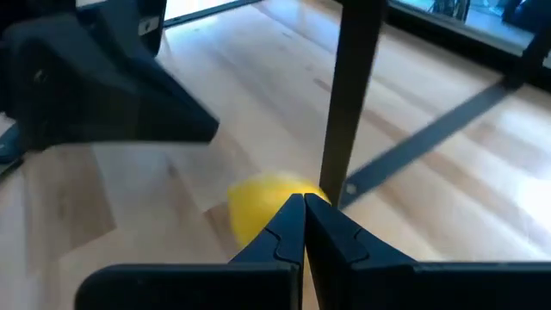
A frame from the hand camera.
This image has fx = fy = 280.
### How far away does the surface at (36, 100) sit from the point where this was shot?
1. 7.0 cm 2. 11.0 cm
2. 11.0 cm

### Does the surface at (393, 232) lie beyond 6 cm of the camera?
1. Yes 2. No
1. Yes

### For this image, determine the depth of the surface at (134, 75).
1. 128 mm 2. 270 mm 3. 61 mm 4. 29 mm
1. 128 mm

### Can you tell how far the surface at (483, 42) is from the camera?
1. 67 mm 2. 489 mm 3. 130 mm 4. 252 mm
4. 252 mm

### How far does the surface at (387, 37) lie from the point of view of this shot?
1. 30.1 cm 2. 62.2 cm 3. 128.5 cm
1. 30.1 cm

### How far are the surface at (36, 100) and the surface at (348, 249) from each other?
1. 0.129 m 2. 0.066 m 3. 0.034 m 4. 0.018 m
1. 0.129 m

